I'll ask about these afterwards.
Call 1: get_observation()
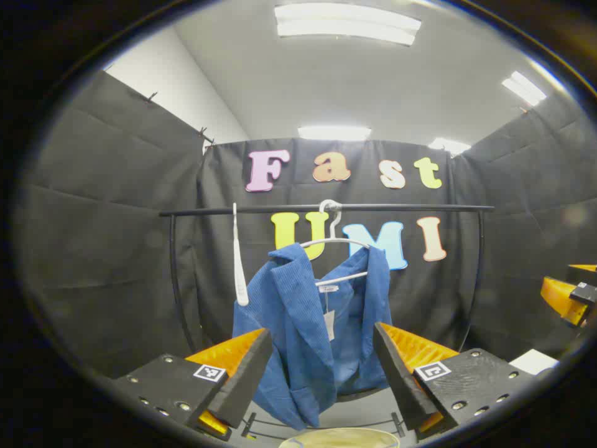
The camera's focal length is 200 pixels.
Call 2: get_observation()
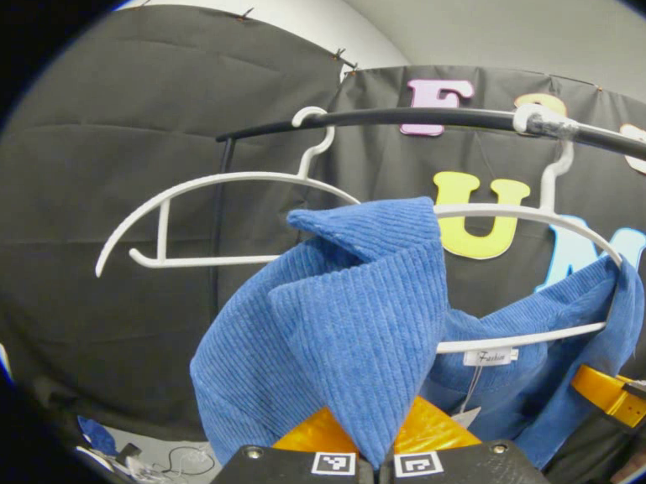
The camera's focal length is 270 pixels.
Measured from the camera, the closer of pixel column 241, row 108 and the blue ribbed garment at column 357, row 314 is the blue ribbed garment at column 357, row 314.
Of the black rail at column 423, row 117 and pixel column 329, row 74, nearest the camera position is the black rail at column 423, row 117.
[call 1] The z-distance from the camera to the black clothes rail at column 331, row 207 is 44.2 centimeters.
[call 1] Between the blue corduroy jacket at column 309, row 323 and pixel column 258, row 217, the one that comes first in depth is the blue corduroy jacket at column 309, row 323.
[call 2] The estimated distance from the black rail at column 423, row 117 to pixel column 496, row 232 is 65.5 centimeters.
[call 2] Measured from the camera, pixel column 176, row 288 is 81.6 centimeters away.
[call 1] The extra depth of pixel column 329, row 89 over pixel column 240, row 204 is 79.5 centimeters.
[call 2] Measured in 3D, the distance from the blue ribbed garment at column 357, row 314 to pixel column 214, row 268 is 46.0 centimeters.
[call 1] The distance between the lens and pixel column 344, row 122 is 268.5 centimeters.
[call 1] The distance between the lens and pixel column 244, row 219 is 118.0 centimeters.
